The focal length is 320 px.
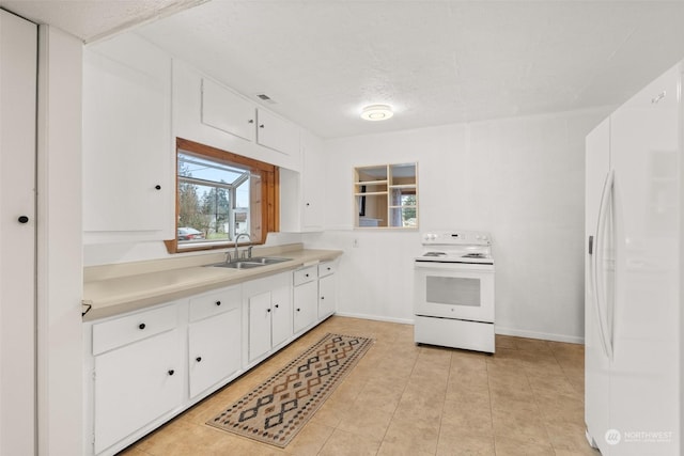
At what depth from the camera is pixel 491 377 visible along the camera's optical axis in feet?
8.46

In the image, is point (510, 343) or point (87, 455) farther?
point (510, 343)

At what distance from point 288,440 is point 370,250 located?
100 inches

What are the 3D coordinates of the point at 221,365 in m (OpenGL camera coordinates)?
(-0.88, -1.01, -2.34)

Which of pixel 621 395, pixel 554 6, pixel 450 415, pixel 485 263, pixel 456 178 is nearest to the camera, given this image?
pixel 621 395

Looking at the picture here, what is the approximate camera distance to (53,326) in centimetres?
105

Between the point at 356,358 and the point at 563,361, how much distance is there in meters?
1.85

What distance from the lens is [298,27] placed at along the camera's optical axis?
1.85 metres

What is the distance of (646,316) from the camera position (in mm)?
1162

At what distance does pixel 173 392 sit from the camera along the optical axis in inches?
77.4

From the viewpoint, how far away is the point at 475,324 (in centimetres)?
304

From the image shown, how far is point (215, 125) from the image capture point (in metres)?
2.47

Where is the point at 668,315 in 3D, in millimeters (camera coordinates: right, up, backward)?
(1053, -283, -1031)

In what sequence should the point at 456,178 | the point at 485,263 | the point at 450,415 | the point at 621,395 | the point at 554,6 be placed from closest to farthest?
the point at 621,395 < the point at 554,6 < the point at 450,415 < the point at 485,263 < the point at 456,178

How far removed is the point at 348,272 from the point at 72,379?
3.29 m

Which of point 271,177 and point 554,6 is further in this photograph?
point 271,177

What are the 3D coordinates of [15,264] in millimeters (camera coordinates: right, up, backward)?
(-1010, -112, -988)

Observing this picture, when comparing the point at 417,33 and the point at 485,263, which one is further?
the point at 485,263

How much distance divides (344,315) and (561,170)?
2.99 metres

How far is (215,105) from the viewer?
2.47 meters

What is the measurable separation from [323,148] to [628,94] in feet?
10.3

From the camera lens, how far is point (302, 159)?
12.4 feet

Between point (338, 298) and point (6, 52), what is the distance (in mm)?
3776
